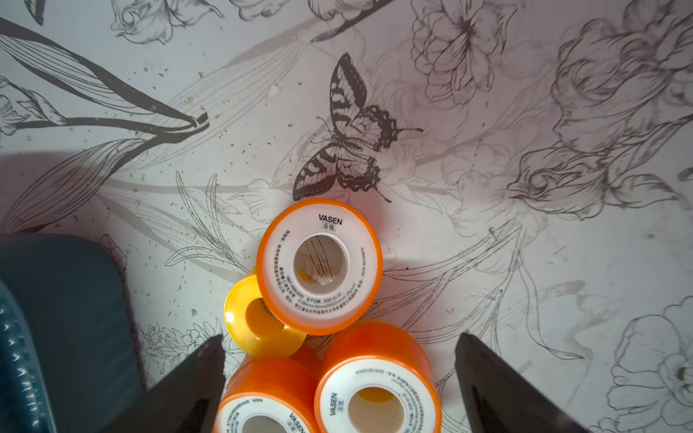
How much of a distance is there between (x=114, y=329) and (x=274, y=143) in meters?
0.182

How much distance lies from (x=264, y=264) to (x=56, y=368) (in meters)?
0.144

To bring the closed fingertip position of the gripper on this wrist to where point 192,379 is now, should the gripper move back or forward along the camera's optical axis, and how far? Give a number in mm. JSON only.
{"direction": "back", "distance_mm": 18}

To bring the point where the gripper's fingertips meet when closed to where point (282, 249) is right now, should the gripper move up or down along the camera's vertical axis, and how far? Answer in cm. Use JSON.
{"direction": "up", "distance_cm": 3.1}

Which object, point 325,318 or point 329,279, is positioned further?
point 329,279

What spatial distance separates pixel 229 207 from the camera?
179 mm

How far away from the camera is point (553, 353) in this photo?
0.526ft

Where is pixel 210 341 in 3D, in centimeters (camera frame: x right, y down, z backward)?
(-4.8, 4.5, -9.0)

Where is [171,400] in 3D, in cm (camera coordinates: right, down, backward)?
(-4.8, 4.9, -6.9)

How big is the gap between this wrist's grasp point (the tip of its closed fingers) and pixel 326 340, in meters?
0.101

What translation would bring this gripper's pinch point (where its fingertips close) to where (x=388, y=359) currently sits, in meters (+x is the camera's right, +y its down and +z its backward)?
(0.025, 0.022, -0.034)

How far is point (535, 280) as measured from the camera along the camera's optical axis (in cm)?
15.5

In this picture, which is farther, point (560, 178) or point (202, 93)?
point (202, 93)

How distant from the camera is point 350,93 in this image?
0.153m

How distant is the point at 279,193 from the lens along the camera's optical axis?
6.78 inches

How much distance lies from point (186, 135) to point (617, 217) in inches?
11.01

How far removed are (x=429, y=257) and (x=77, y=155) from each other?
0.279 m

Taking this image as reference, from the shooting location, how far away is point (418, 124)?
0.493 ft

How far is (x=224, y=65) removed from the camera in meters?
0.163

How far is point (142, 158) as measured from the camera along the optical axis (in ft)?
0.603

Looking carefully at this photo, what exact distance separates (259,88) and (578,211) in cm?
21.0

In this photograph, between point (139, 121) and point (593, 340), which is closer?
point (593, 340)

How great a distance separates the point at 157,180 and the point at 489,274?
245 mm

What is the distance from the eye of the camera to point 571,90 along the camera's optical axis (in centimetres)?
13.5

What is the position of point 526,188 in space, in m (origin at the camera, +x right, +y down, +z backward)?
(0.112, -0.013, -0.147)
